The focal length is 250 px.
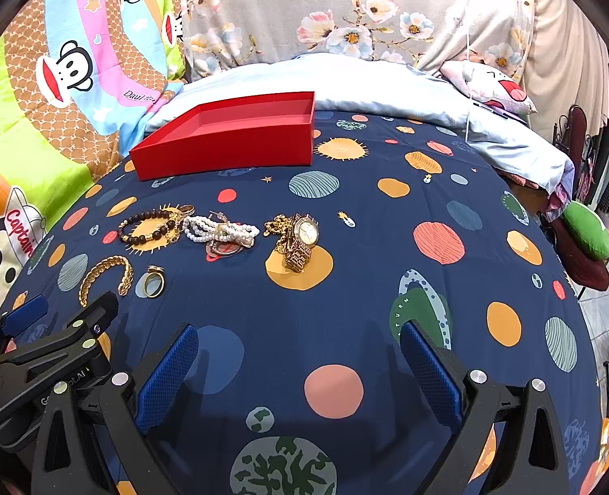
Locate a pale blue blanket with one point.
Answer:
(338, 77)

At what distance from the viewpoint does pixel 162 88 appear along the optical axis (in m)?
0.56

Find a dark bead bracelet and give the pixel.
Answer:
[149, 228]

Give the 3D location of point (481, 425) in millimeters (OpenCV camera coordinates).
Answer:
(51, 49, 43)

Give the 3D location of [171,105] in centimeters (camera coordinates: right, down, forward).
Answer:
(-34.7, -37.8, 51.1)

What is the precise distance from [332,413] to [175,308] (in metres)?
0.12

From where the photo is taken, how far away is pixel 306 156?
0.26 meters

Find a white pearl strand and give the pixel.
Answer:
(222, 230)

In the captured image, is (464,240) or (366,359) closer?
(366,359)

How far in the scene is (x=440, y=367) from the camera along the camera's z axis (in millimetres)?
75

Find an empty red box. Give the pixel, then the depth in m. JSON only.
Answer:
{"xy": [234, 138], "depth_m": 0.249}

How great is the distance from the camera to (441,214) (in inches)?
8.20

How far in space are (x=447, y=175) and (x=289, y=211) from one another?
205mm

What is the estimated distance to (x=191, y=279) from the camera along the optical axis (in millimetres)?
167

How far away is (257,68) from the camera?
898 millimetres

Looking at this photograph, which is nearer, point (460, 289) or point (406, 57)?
point (460, 289)

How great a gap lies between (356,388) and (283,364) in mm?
41

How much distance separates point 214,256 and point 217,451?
0.445 ft

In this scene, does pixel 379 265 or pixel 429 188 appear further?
pixel 429 188

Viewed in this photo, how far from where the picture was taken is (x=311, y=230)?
0.602ft

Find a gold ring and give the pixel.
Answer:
(154, 283)

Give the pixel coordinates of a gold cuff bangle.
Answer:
(105, 276)

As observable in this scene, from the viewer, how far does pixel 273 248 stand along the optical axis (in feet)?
0.61
